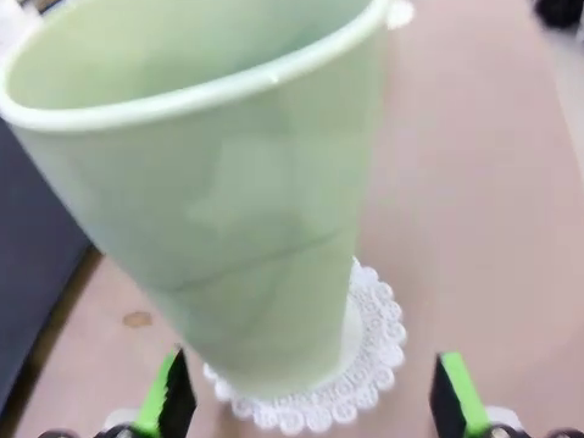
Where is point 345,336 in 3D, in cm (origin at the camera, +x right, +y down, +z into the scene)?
(2.5, 5.4, 20.0)

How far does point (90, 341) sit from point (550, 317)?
0.24 meters

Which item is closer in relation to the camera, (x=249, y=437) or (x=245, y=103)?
(x=245, y=103)

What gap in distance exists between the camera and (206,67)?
0.14 meters

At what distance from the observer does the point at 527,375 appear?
176mm

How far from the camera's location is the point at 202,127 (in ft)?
0.21

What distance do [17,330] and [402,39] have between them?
386 mm

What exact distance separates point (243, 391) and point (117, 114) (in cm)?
14.7

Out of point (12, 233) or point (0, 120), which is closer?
point (12, 233)

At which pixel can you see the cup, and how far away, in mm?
(221, 164), 71 mm

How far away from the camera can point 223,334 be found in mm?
123

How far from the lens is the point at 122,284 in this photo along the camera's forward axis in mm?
233

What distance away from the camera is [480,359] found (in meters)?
0.18

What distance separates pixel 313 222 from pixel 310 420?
0.12 metres

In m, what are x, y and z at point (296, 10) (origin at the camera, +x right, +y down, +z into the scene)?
(0.001, -0.060, 0.118)

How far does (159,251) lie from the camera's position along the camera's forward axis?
88mm

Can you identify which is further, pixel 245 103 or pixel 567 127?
pixel 567 127

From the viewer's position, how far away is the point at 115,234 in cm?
8.6
